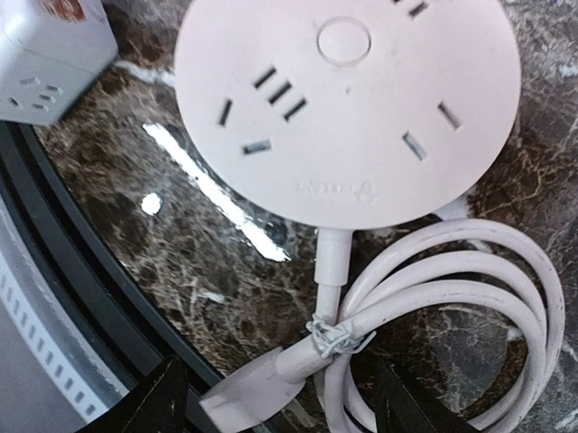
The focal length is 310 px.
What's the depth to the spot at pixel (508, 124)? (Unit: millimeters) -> Close to 63 mm.
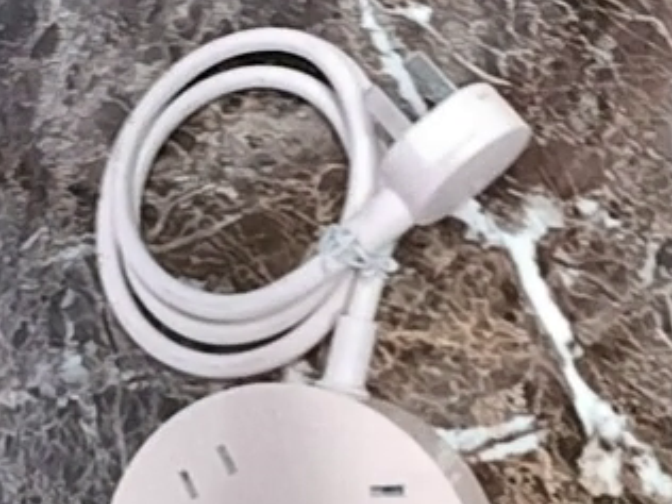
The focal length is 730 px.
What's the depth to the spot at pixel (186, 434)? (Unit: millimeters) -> Close to 175 mm.
